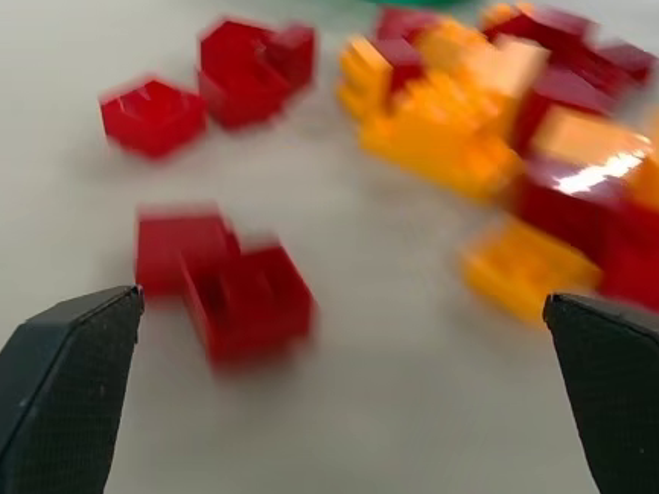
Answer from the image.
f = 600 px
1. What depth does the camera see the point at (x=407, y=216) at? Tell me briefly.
The point at (x=407, y=216) appears at a camera distance of 23.4cm.
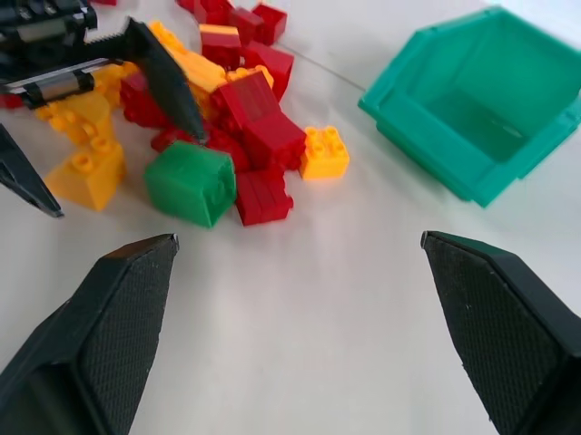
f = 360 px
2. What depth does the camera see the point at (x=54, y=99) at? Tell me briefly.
The point at (x=54, y=99) appears at a camera distance of 17.7cm.
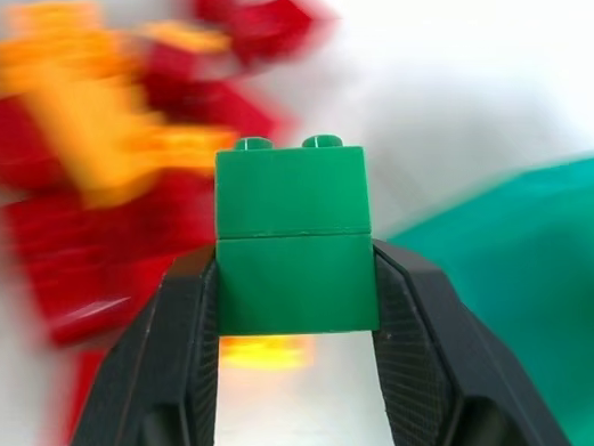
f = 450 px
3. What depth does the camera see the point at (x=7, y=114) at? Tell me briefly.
The point at (x=7, y=114) appears at a camera distance of 16.4cm.
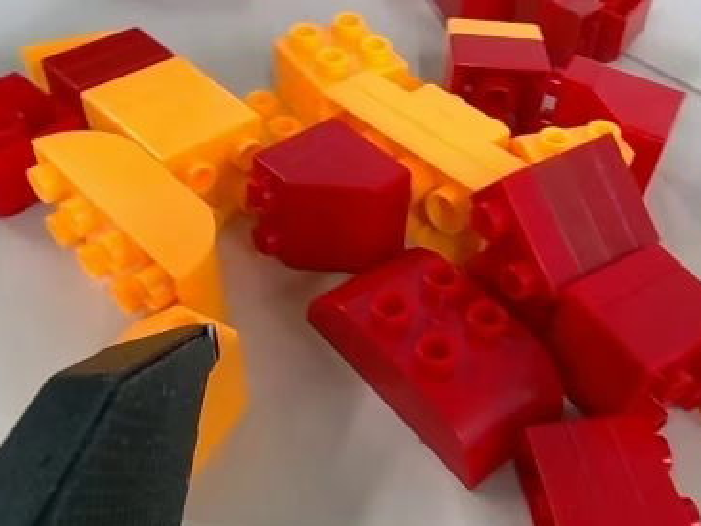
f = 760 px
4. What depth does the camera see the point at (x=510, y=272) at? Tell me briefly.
The point at (x=510, y=272) appears at a camera distance of 17.4cm.
